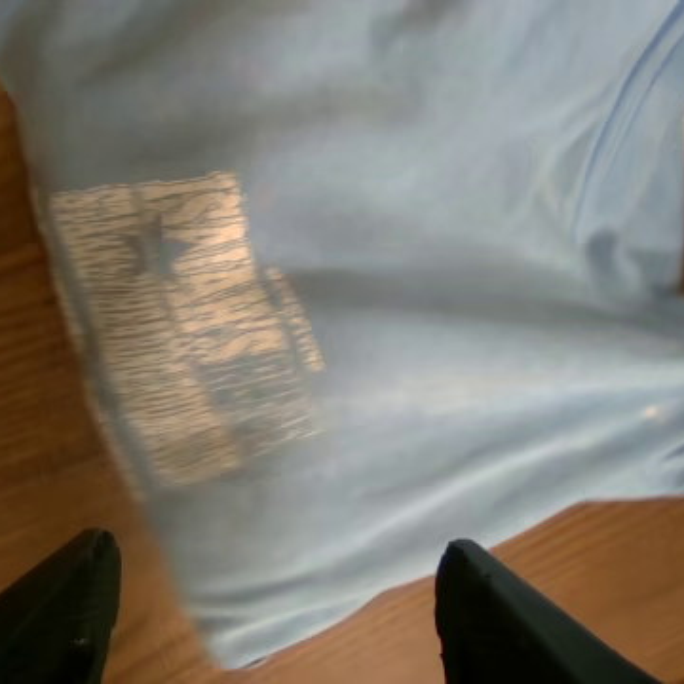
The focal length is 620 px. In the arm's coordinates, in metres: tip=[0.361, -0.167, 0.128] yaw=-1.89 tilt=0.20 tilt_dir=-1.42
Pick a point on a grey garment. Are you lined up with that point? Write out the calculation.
Grey garment: at (360, 181)
Where the gripper would land: (215, 314)
Gap right in the image: about 0.049 m
Gap up in the image: about 0.044 m
Image right, in the arm's axes = (cos(yaw), sin(yaw)) = (cos(-1.89), sin(-1.89)) = (-0.314, -0.949)
Image up, in the arm's axes = (-sin(yaw), cos(yaw)) = (0.949, -0.314)
Move = gap right * image right + gap up * image up = 0.049 * (-0.314, -0.949) + 0.044 * (0.949, -0.314) = (0.026, -0.060) m
New position = tip + move = (0.361, -0.167) + (0.026, -0.060) = (0.387, -0.227) m
Distance to move = sqrt(0.026^2 + (-0.060)^2) = 0.065 m
Lined up (within 0.02 m)? 0.065 >= 0.02, so no
